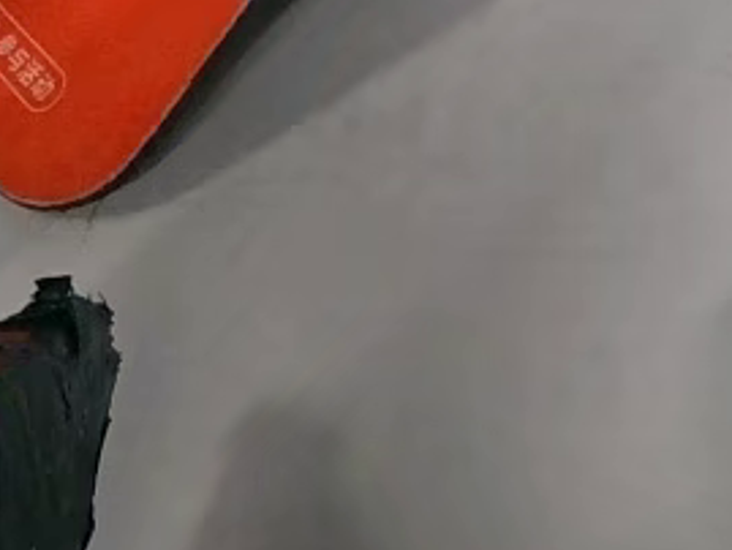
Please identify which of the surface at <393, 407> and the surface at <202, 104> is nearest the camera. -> the surface at <393, 407>
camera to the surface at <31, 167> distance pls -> It's about 13.8 cm away.
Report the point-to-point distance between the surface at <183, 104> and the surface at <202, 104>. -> Looks like 0.3 cm.
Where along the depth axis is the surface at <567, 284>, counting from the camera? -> Approximately 13.2 cm.
